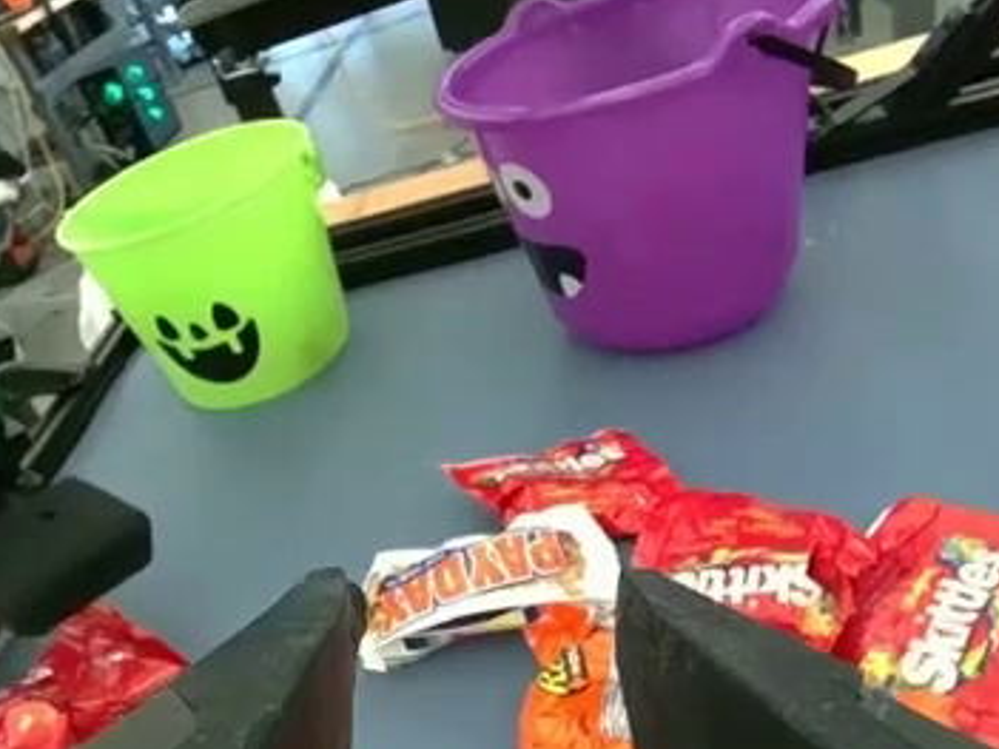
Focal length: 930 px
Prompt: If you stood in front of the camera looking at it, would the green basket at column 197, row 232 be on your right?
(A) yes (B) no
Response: (A)

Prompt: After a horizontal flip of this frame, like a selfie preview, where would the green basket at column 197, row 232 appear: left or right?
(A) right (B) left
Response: (A)

